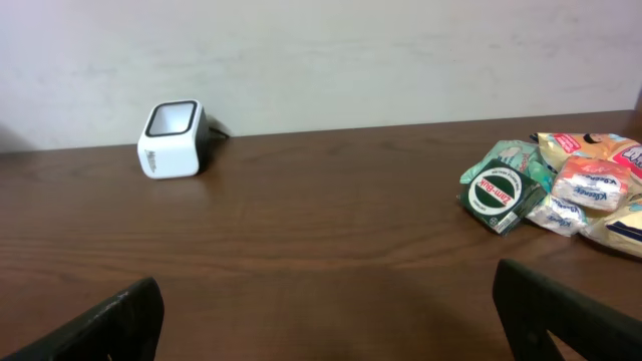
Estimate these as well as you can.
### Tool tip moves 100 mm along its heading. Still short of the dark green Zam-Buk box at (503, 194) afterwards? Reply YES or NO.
YES

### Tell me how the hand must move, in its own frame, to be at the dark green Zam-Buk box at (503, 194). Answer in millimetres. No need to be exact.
right 191 mm, down 83 mm, forward 230 mm

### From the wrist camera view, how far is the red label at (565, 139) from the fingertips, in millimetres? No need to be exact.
approximately 411 mm

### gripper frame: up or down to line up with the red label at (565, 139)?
down

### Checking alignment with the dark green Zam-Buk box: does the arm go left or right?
right

